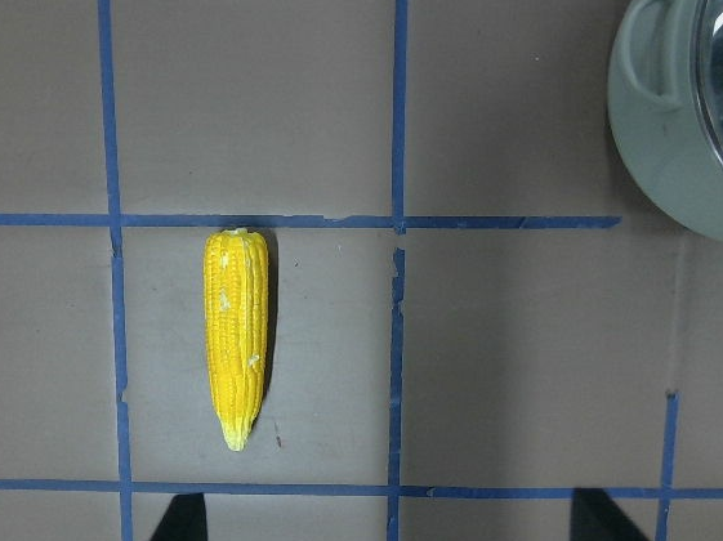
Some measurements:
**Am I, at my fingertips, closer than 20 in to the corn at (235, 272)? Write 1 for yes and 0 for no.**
1

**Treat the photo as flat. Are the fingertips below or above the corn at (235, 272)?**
below

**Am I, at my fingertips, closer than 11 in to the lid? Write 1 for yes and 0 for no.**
0

